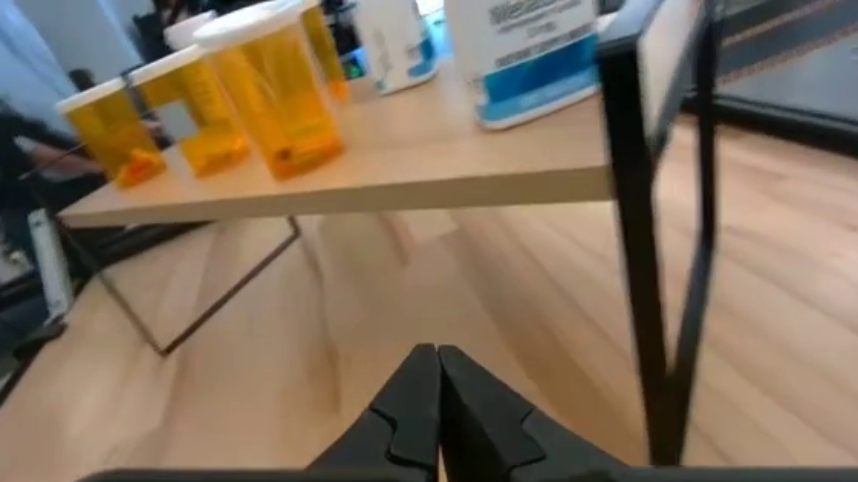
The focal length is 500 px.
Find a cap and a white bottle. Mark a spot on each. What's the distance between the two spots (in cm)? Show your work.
Cap: at (263, 23), depth ≈ 20.1 cm
White bottle: at (392, 29), depth ≈ 28.1 cm
Difference in the image plane ≈ 6.4 cm
Depth difference = 28.1 - 20.1 = 8.0 cm
Straight-line distance = sqrt(difference in the image plane^2 + depth difference^2) = sqrt(6.4^2 + 8.0^2) = 10.2 cm
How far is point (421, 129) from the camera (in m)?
0.219
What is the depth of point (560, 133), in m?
0.164
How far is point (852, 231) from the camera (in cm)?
27.9
